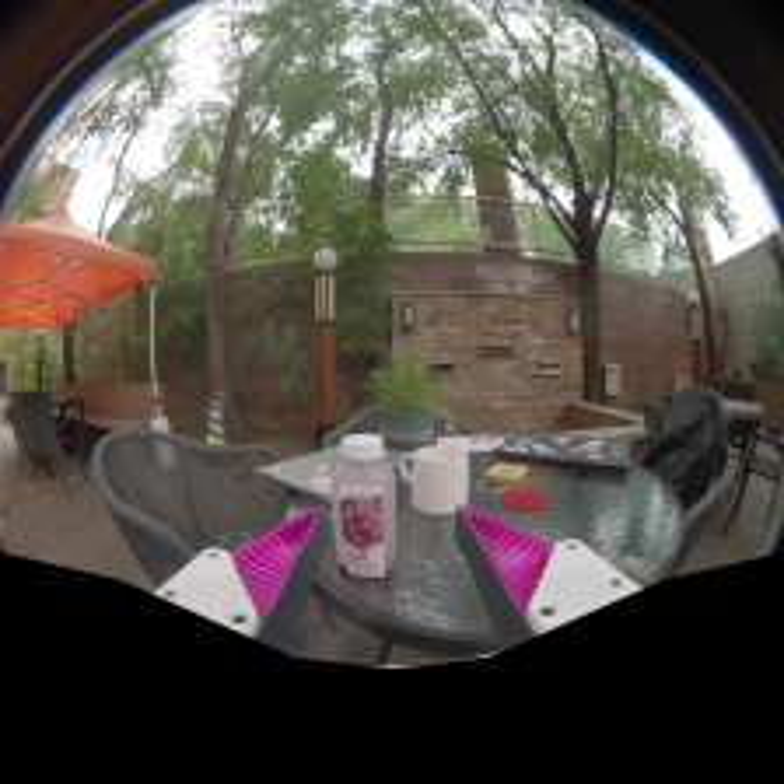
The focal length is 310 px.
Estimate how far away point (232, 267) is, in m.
3.141
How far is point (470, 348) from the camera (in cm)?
350.4
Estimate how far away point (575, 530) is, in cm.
36.3
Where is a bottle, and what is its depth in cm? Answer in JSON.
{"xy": [362, 481], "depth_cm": 33.7}
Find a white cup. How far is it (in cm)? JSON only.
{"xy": [439, 477], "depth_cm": 49.2}
